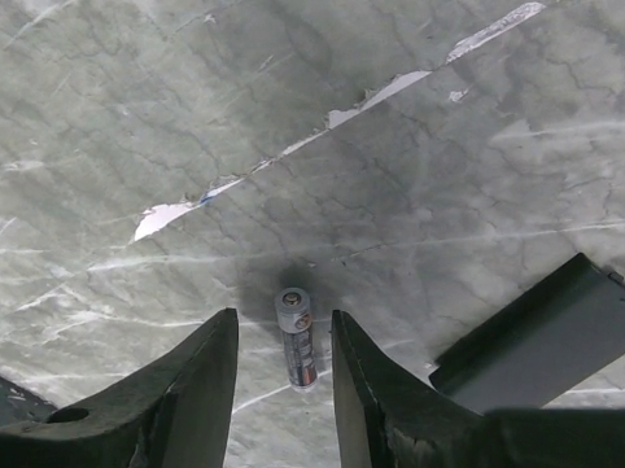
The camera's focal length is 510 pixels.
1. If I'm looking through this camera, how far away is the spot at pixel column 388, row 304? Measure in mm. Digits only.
150
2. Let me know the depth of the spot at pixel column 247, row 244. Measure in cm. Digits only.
13.8
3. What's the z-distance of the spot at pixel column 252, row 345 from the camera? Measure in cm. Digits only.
16.9
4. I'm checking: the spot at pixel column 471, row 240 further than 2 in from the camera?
yes
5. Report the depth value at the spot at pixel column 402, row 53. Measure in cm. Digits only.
10.2
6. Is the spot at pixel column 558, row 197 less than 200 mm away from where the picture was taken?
yes
